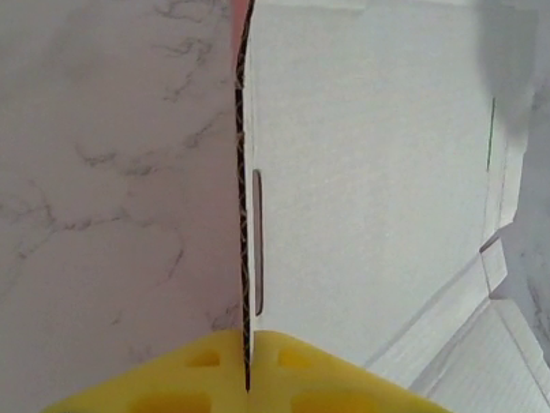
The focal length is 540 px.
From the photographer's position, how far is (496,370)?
0.28 meters

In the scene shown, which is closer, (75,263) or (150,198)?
(75,263)

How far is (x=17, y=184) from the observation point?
0.791 ft

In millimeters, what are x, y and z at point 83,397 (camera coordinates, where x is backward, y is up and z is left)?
(-69, -25, 25)

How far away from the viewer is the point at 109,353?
0.767 ft

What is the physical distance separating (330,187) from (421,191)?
72 mm

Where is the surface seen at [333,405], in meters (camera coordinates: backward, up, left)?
(-0.071, -0.026, -0.008)

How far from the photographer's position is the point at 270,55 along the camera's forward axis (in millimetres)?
127

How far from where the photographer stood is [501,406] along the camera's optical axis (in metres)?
0.27

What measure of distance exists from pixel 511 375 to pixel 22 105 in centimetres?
28.5

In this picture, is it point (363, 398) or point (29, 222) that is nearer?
point (363, 398)

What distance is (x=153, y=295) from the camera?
24.9 cm

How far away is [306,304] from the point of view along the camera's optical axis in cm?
15.6

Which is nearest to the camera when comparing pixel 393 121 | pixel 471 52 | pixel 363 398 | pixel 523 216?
pixel 363 398

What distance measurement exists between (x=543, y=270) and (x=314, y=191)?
254mm

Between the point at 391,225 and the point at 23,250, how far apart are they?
16.0 cm

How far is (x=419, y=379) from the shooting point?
0.24 metres

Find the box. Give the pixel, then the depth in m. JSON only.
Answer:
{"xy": [369, 173], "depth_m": 0.177}
